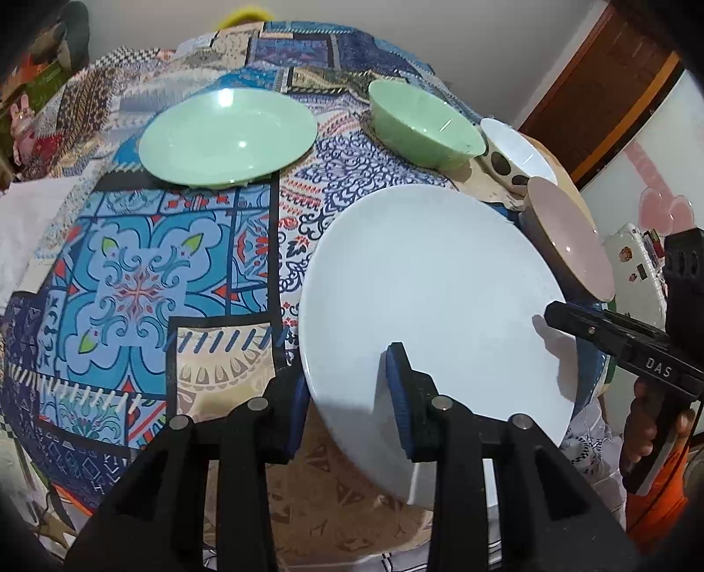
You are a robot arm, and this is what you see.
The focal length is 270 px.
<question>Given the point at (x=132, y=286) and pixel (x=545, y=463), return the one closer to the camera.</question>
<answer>Pixel (x=545, y=463)</answer>
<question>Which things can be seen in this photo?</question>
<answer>Plates, bowls, patterned cloth, black grippers, a hand, a door</answer>
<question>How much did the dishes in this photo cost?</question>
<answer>The photo can't tell us what the dishes cost.</answer>
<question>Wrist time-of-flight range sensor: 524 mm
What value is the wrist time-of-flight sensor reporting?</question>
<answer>The wrist time-of-flight sensor reports 524 mm.</answer>
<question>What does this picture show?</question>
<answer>Black gripper jaws reach toward a large white plate on a colorful patterned cloth, with a green plate and several bowls nearby and another black gripper held by a hand at the right.</answer>
